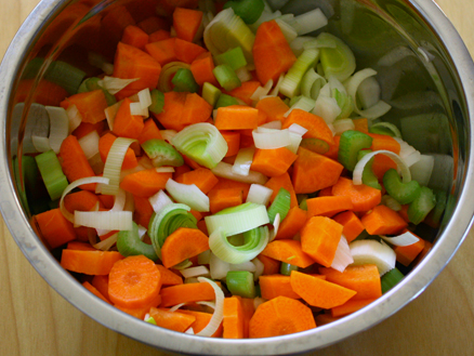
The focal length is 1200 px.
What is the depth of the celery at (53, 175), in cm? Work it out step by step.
Edges: (41, 153), (60, 197)
True size ≈ 2.4 cm
Size in pixels = √((60 - 41)² + (197 - 153)²) = 48 px
Distance = focal length · true size / size in pixels = 1200 · 2.4 / 48 = 60.0 cm
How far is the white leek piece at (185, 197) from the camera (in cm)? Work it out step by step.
Edges: (165, 184), (209, 205)
True size ≈ 2.5 cm
Size in pixels = √((209 - 165)² + (205 - 184)²) = 49 px
Distance = focal length · true size / size in pixels = 1200 · 2.5 / 49 = 61.2 cm
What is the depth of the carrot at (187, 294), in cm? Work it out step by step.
Edges: (160, 297), (213, 289)
True size ≈ 2.6 cm
Size in pixels = √((213 - 160)² + (297 - 289)²) = 54 px
Distance = focal length · true size / size in pixels = 1200 · 2.6 / 54 = 57.8 cm
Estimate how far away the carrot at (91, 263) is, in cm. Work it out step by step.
Edges: (61, 256), (122, 258)
True size ≈ 3.0 cm
Size in pixels = √((122 - 61)² + (258 - 256)²) = 61 px
Distance = focal length · true size / size in pixels = 1200 · 3.0 / 61 = 59.0 cm
